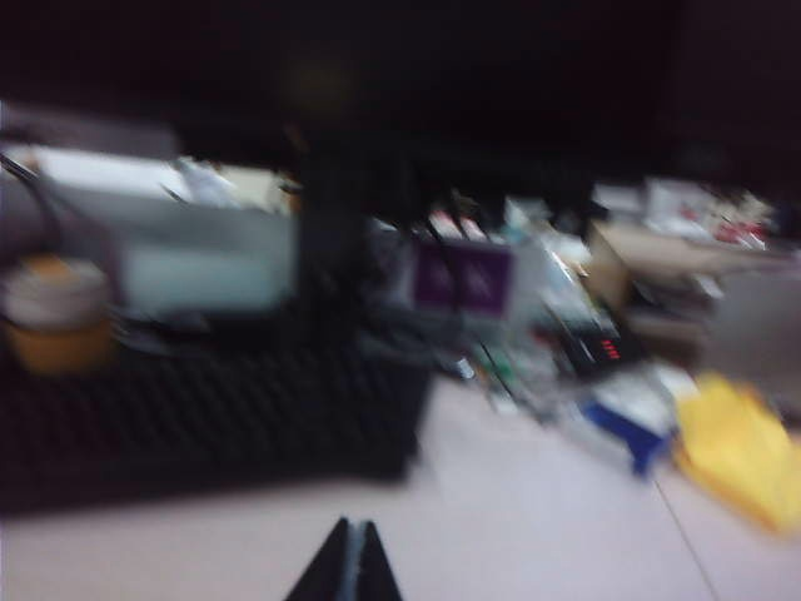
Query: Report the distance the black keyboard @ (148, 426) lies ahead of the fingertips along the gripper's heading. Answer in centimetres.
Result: About 28.5 cm.
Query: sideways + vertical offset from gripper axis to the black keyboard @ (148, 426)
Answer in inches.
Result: Left by 8.0 in, then down by 9.0 in.
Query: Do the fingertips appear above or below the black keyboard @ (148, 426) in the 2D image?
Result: Below.
